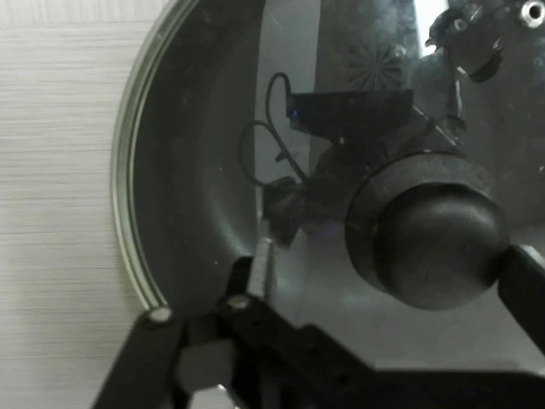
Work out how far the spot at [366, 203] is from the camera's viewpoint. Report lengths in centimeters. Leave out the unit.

16.2

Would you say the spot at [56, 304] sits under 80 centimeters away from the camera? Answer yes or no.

Yes.

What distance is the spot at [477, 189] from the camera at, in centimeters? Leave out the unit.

15.3

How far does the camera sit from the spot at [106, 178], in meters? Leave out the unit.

0.310

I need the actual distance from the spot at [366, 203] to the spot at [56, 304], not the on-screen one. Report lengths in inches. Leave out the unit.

10.8

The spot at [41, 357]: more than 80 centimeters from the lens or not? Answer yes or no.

No.

